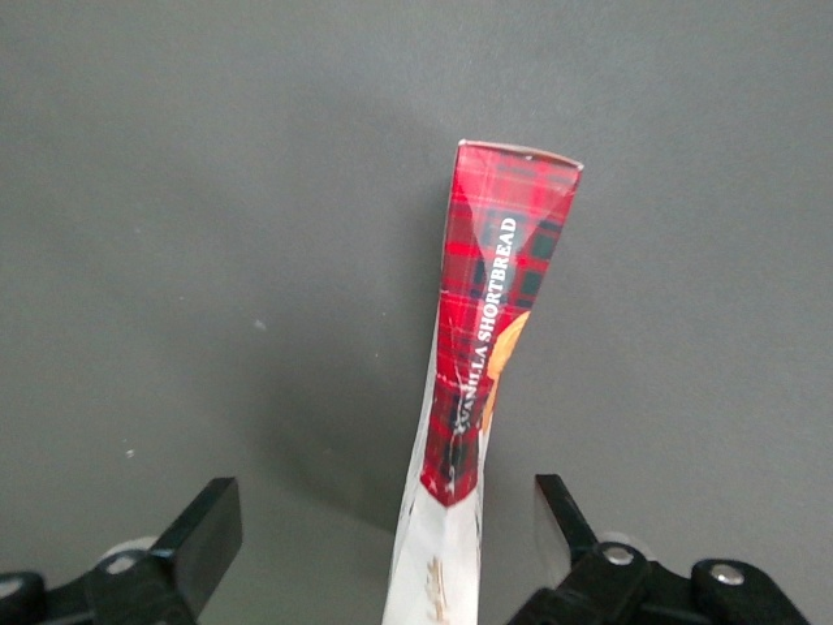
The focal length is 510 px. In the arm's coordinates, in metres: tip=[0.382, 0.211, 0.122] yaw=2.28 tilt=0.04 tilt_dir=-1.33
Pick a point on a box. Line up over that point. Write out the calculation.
Box: pixel (501, 326)
Where the gripper would land: (404, 379)
Error right in the image: about 0.039 m
Error up in the image: about 0.048 m
Image right, in the arm's axes = (cos(yaw), sin(yaw)) = (cos(2.28), sin(2.28)) = (-0.651, 0.759)
Image up, in the arm's axes = (-sin(yaw), cos(yaw)) = (-0.759, -0.651)
Move = error right * image right + error up * image up = 0.039 * (-0.651, 0.759) + 0.048 * (-0.759, -0.651) = (-0.062, -0.002) m
Goal = tip + move = (0.382, 0.211) + (-0.062, -0.002) = (0.320, 0.209) m
Distance to move = sqrt((-0.062)^2 + (-0.002)^2) = 0.062 m
Already lined up (within 0.02 m)? 0.062 >= 0.02, so no
